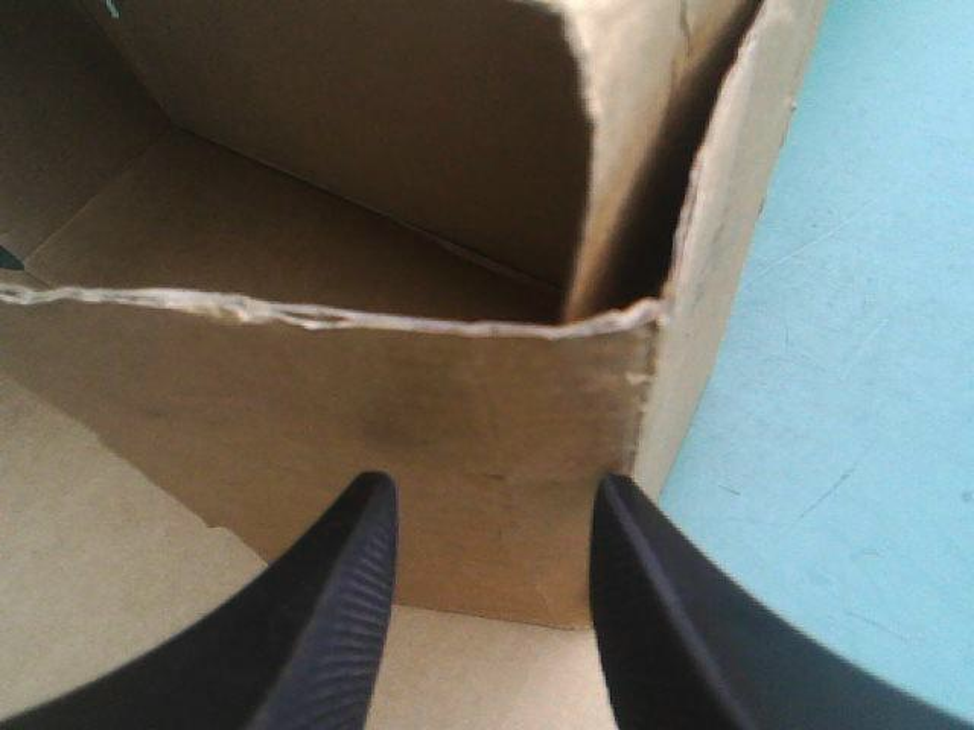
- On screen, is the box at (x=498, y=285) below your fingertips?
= no
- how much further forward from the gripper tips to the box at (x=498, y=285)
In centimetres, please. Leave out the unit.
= 17.6
